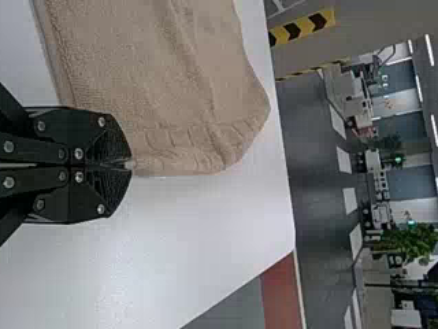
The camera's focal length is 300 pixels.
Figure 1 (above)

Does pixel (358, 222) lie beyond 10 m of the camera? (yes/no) No
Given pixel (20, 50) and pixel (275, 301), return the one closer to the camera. Pixel (20, 50)
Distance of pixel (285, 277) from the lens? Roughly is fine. 2.9 m
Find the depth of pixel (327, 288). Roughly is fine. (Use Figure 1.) 4.0 m
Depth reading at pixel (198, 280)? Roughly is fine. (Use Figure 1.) 0.3 m
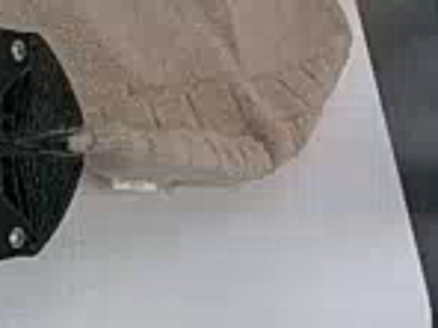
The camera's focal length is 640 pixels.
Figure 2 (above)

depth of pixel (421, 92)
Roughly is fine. 4.1 m
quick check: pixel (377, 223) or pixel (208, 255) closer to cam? Pixel (208, 255)
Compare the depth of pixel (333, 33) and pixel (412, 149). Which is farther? Pixel (412, 149)
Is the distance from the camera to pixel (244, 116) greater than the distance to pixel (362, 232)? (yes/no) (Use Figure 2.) No
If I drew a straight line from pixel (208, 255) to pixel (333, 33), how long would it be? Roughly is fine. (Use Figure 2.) 0.2 m
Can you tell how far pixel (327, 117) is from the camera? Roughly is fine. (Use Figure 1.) 6.1 m
